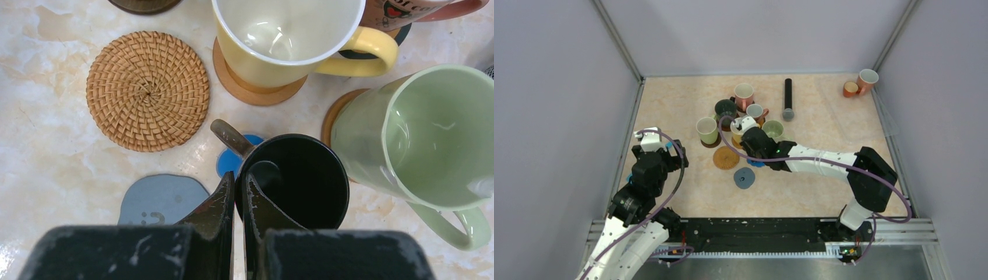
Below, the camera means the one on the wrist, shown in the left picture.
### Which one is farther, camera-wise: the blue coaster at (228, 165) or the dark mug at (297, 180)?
The blue coaster

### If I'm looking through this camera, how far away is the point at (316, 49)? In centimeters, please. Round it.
16 centimeters

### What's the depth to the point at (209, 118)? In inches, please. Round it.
9 inches

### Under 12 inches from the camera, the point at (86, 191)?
Yes

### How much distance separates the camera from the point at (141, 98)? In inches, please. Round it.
9 inches

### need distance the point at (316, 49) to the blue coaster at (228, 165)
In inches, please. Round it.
5 inches

